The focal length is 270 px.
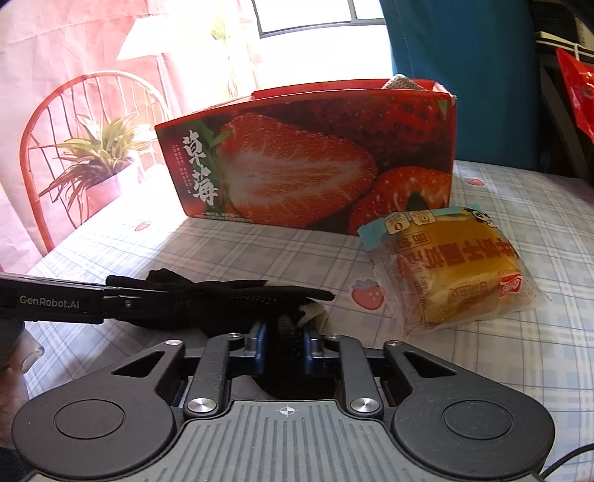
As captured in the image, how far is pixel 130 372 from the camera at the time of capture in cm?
7.0

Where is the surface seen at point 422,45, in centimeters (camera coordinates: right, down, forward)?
(22.6, -34.8, 30.6)

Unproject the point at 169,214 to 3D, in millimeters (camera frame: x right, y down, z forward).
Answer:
(-165, -66, 375)

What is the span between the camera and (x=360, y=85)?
1.107 ft

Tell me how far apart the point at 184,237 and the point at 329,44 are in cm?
193.2

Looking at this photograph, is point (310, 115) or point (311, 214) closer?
point (310, 115)

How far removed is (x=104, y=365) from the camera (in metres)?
0.172

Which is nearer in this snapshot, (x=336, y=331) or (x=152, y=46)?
(x=336, y=331)

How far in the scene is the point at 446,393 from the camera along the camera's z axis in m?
0.055

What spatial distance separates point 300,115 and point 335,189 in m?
0.069

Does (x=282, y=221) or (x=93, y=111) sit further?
(x=93, y=111)

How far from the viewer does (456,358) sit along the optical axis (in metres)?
0.135

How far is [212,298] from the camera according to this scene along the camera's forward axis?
168 mm

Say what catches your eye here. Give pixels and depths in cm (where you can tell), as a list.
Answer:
- wrapped bread bun (457, 274): 13.9 cm
- open strawberry box (316, 159): 21.7 cm
- potted plant (100, 163): 48.2 cm
- red chair (48, 141)

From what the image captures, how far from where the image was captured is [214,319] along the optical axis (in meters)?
0.170

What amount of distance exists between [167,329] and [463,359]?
206 mm

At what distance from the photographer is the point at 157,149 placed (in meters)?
0.609

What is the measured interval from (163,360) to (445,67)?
1.669 ft
